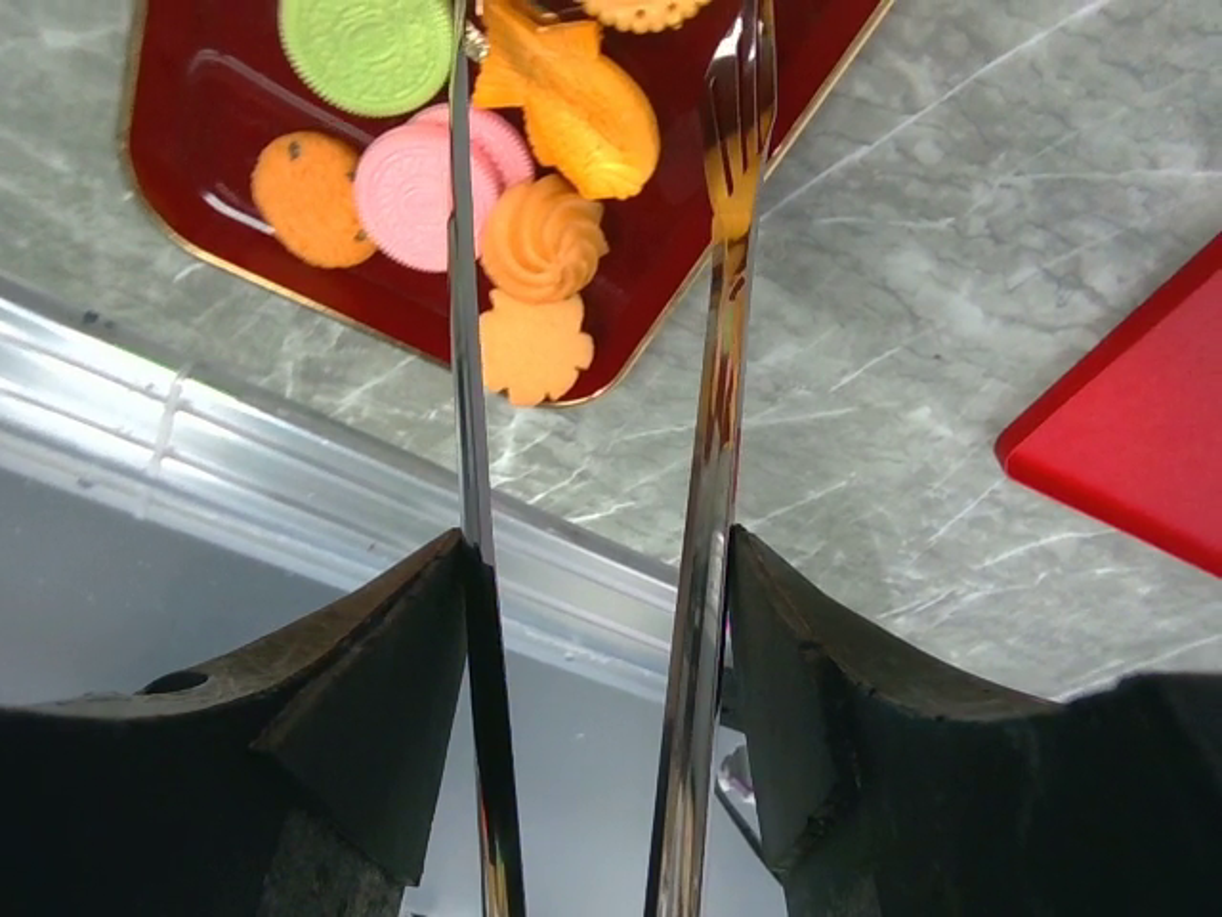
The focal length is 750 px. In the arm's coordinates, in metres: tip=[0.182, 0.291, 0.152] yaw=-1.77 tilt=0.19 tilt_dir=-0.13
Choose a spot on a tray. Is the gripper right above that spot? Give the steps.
Tray: pixel (214, 90)
Where the gripper would land: (618, 255)
Error right in the picture ≈ -0.118 m
Error up in the picture ≈ 0.054 m
Picture right, in the arm's axes = (cos(yaw), sin(yaw)) = (cos(-1.77), sin(-1.77)) = (-0.198, -0.980)
Picture up, in the arm's axes = (-sin(yaw), cos(yaw)) = (0.980, -0.198)
Move = error right × picture right + error up × picture up = -0.118 × (-0.198, -0.980) + 0.054 × (0.980, -0.198) = (0.076, 0.105) m
Goal = tip + move = (0.182, 0.291) + (0.076, 0.105) = (0.258, 0.396) m
Length of the move = √(0.076² + 0.105²) = 0.130 m
Lined up (within 0.02 m)? 0.130 ≥ 0.02, so no
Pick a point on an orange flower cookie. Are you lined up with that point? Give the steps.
Orange flower cookie: pixel (545, 243)
Where the gripper would land: (618, 255)
Error right in the picture ≈ -0.021 m
Error up in the picture ≈ 0.013 m
Picture right, in the arm's axes = (cos(yaw), sin(yaw)) = (cos(-1.77), sin(-1.77)) = (-0.198, -0.980)
Picture up, in the arm's axes = (-sin(yaw), cos(yaw)) = (0.980, -0.198)
Move = error right × picture right + error up × picture up = -0.021 × (-0.198, -0.980) + 0.013 × (0.980, -0.198) = (0.017, 0.018) m
Goal = tip + move = (0.182, 0.291) + (0.017, 0.018) = (0.199, 0.309) m
Length of the move = √(0.017² + 0.018²) = 0.025 m
Lined up (within 0.02 m)? 0.025 ≥ 0.02, so no
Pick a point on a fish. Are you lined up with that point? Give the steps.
Fish: pixel (592, 123)
Where the gripper would land: (618, 255)
Error right in the picture ≈ -0.006 m
Error up in the picture ≈ 0.048 m
Picture right, in the arm's axes = (cos(yaw), sin(yaw)) = (cos(-1.77), sin(-1.77)) = (-0.198, -0.980)
Picture up, in the arm's axes = (-sin(yaw), cos(yaw)) = (0.980, -0.198)
Move = error right × picture right + error up × picture up = -0.006 × (-0.198, -0.980) + 0.048 × (0.980, -0.198) = (0.048, -0.004) m
Goal = tip + move = (0.182, 0.291) + (0.048, -0.004) = (0.230, 0.287) m
Length of the move = √(0.048² + (-0.004)²) = 0.048 m
Lined up (within 0.02 m)? 0.048 ≥ 0.02, so no
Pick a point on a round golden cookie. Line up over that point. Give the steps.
Round golden cookie: pixel (302, 172)
Where the gripper would land: (618, 255)
Error right in the picture ≈ -0.096 m
Error up in the picture ≈ 0.031 m
Picture right, in the arm's axes = (cos(yaw), sin(yaw)) = (cos(-1.77), sin(-1.77)) = (-0.198, -0.980)
Picture up, in the arm's axes = (-sin(yaw), cos(yaw)) = (0.980, -0.198)
Move = error right × picture right + error up × picture up = -0.096 × (-0.198, -0.980) + 0.031 × (0.980, -0.198) = (0.049, 0.088) m
Goal = tip + move = (0.182, 0.291) + (0.049, 0.088) = (0.231, 0.379) m
Length of the move = √(0.049² + 0.088²) = 0.101 m
Already lined up (within 0.02 m)? 0.101 ≥ 0.02, so no
